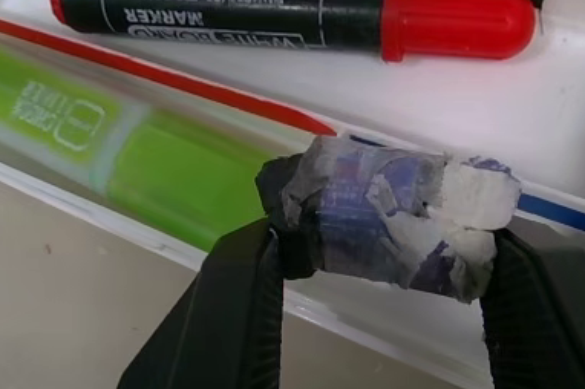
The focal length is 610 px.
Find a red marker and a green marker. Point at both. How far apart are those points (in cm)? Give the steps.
Red marker: at (395, 17), depth ~ 13.6 cm
Green marker: at (164, 167), depth ~ 14.0 cm
Gap across the image ~ 6.3 cm
Depth gap = 14.0 - 13.6 = 0.4 cm
Distance = sqrt(gap across the image**2 + depth gap**2) = sqrt(6.3**2 + 0.4**2) = 6.3 cm
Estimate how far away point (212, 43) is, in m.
0.157
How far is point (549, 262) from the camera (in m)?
0.076
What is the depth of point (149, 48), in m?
0.167
